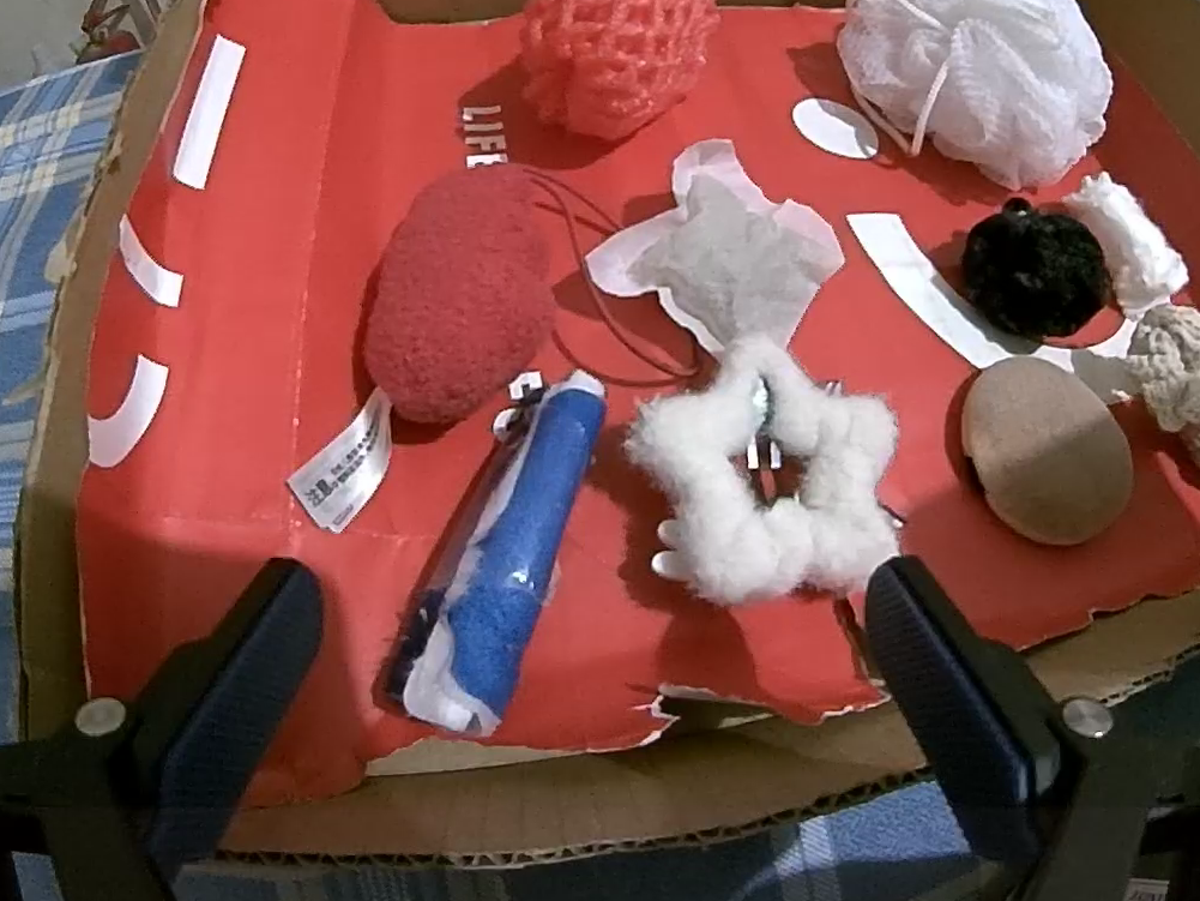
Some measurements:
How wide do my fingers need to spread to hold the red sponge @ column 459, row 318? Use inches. The red sponge @ column 459, row 318: about 1.5in.
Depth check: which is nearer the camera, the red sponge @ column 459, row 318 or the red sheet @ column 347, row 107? Closer: the red sponge
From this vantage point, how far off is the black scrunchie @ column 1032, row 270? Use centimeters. I'd say 17.1cm.
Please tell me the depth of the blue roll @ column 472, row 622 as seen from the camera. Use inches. It's roughly 4.9in from the lens.
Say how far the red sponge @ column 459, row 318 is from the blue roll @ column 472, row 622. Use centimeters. Estimated: 6.2cm.
